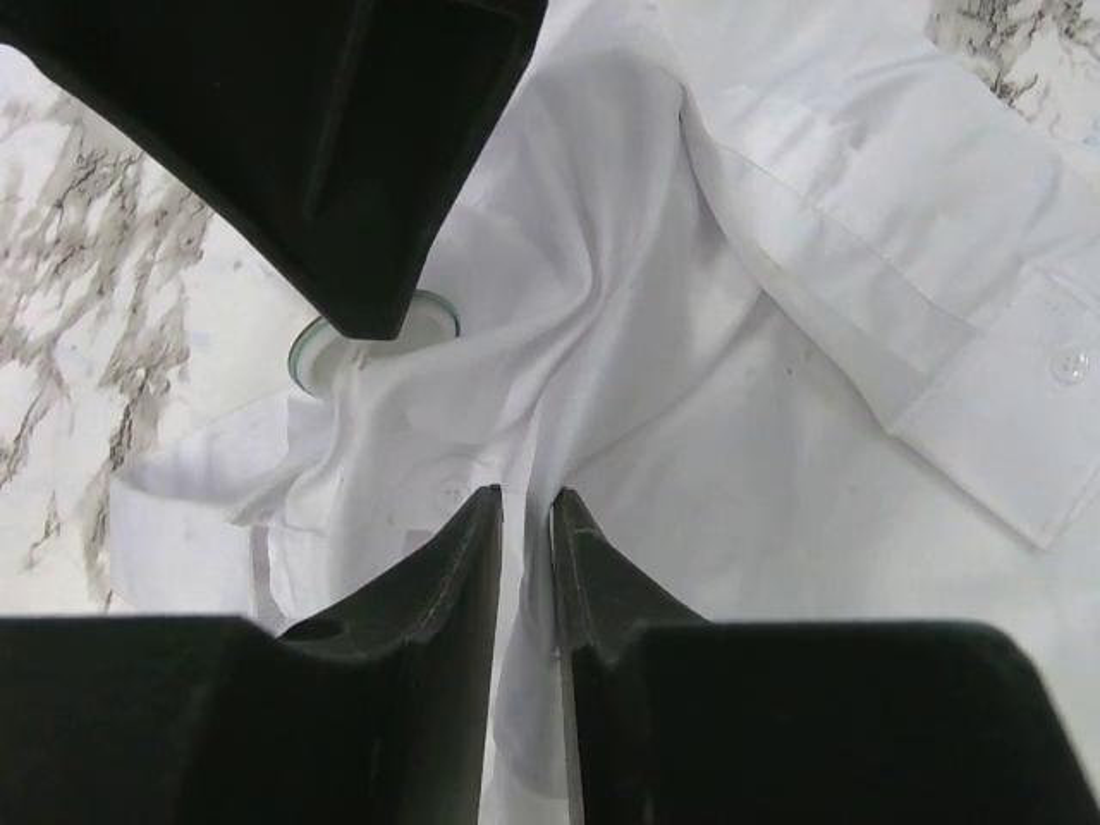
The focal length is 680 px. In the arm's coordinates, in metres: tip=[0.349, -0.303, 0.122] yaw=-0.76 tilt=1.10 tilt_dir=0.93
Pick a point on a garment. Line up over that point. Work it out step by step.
Garment: pixel (762, 265)
Going straight down, the gripper lands at: (596, 528)
Gap right in the picture ~ 0.061 m
Gap up in the picture ~ 0.087 m
Picture right, in the arm's axes = (cos(yaw), sin(yaw)) = (cos(-0.76), sin(-0.76)) = (0.725, -0.689)
Picture up, in the arm's axes = (-sin(yaw), cos(yaw)) = (0.689, 0.725)
Move = gap right * picture right + gap up * picture up = 0.061 * (0.725, -0.689) + 0.087 * (0.689, 0.725) = (0.104, 0.021) m
New position = tip + move = (0.349, -0.303) + (0.104, 0.021) = (0.453, -0.282) m
Length of the move = sqrt(0.104**2 + 0.021**2) = 0.106 m
Lined up before moving (within 0.02 m)? 0.106 >= 0.02, so no
